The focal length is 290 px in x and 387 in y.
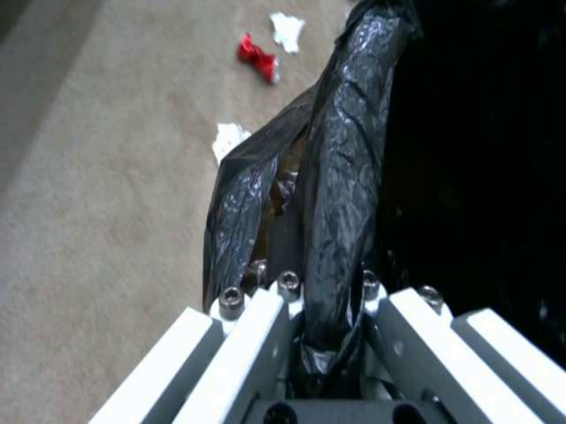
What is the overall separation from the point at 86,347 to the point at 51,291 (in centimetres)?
9.6

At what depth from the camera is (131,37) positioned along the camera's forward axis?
70.6cm

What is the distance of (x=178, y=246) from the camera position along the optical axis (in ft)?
1.758

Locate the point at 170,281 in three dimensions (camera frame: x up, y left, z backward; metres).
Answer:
(-0.093, 0.196, -0.510)

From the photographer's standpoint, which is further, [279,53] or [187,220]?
[279,53]

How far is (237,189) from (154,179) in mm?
510

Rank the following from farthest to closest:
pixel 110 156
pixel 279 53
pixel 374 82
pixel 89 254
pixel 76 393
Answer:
pixel 279 53 > pixel 110 156 > pixel 89 254 > pixel 76 393 > pixel 374 82

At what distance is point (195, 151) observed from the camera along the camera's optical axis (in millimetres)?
618

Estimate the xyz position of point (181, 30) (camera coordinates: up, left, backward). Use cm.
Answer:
(35.2, 26.0, -74.6)

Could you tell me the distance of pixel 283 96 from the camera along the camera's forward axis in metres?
0.727

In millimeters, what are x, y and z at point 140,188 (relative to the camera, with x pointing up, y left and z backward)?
(33, 277, -564)

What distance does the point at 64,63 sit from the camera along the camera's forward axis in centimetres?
64.0

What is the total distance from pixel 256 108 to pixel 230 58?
13.9 centimetres

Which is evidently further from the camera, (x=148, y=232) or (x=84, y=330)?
(x=148, y=232)

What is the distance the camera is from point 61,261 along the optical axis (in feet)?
1.599

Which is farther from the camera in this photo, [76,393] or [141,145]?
[141,145]

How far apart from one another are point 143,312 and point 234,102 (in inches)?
15.86

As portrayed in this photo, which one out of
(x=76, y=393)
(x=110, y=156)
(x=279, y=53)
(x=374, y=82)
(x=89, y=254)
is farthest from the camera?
(x=279, y=53)

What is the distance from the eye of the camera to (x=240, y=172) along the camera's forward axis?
0.131 m

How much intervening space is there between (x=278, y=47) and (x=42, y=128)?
0.557m

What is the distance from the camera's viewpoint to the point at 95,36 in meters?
0.686

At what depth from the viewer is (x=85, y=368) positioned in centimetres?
43.8

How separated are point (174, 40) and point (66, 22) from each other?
0.247 m
